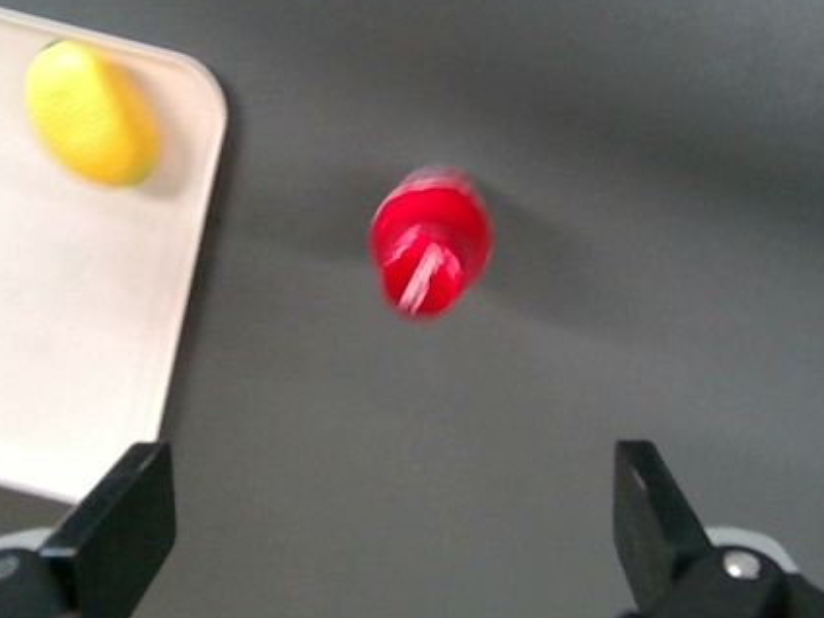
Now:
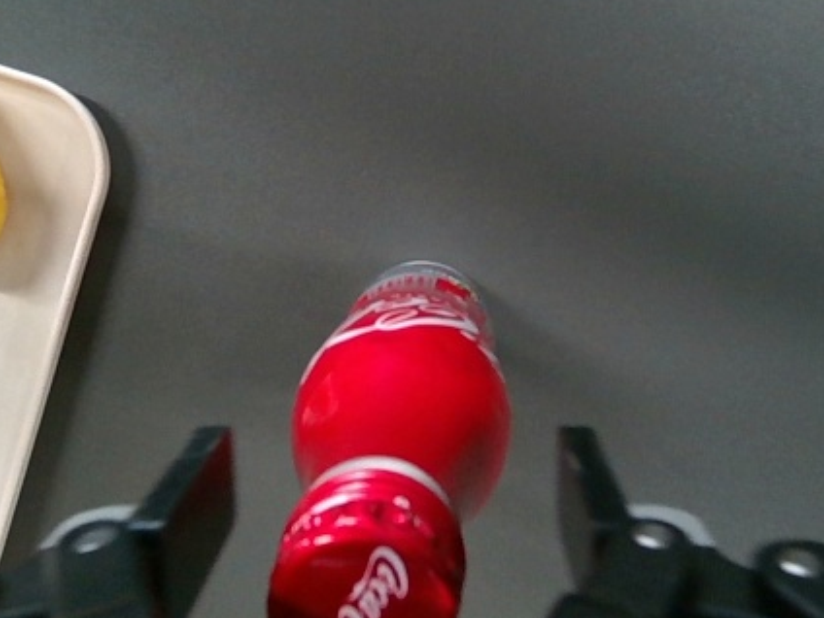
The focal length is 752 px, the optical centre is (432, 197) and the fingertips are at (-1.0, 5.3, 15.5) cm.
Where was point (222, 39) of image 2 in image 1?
[294, 21]
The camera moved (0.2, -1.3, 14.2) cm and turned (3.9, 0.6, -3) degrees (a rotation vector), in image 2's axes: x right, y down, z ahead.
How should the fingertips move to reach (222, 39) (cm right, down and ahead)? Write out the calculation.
In image 1: (294, 21)
Lens distortion: small
Without the rotation = (294, 21) rotated by (-3.9, -0.6, 3) degrees = (296, 67)
Shift in x = 296 − 222 = 74 px
Pixels from centre = 296 − 432 = -136 px
Depth = (focal length × move right − pixels from centre × move ahead) ÷ shift = (752 × 0.2 − (-136) × 14.2) ÷ 74 = (150.4 − (-1931.2)) ÷ 74 = 2081.6 ÷ 74 = 28.1 cm
Right of the camera = (x − centre x) × depth ÷ focal length = (222 − 432) × 28.1 ÷ 752 = -7.8 cm
Down from the camera = (y − centre y) × depth ÷ focal length = (39 − 197) × 28.1 ÷ 752 = -5.9 cm
Offset = (right, down, depth) − fingertips = (-7.8, -5.9, 28.1) − (-1.0, 5.3, 15.5) = (-6.8, -11.2, 12.6) cm
Is that point where the fingertips would close? no
